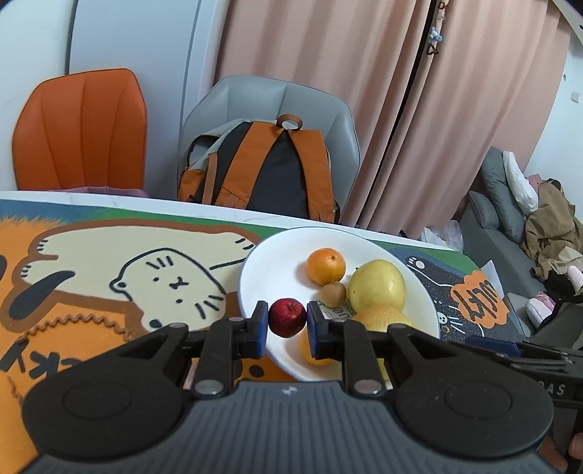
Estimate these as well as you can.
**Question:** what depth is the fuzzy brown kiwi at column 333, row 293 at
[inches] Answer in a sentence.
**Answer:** I'd say 10.6 in.

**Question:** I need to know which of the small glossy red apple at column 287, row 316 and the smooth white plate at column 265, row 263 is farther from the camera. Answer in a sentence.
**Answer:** The smooth white plate is further away.

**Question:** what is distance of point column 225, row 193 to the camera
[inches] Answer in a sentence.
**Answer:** It's about 22.1 in away.

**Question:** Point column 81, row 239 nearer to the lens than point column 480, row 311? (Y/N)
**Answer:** Y

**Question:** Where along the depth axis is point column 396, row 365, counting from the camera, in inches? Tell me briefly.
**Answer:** Estimated at 3.1 in.

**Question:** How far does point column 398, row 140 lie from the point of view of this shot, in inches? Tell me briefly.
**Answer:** About 55.3 in.

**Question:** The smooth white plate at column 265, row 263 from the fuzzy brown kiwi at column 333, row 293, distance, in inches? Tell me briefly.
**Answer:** Straight line: 3.0 in.

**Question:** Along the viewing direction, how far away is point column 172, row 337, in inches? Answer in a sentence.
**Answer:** Its depth is about 3.4 in.

